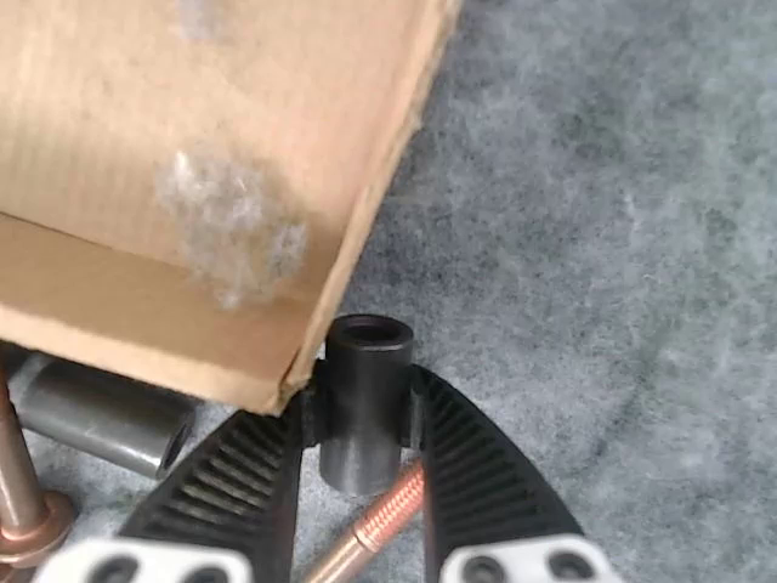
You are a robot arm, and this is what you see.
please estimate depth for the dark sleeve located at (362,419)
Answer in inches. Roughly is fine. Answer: Approximately 4in
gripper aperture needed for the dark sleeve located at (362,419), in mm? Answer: Approximately 21mm
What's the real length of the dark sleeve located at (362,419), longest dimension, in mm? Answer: Approximately 39mm
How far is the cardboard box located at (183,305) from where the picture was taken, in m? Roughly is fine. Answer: Approximately 0.10m
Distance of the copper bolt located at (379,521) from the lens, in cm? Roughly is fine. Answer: Approximately 13cm
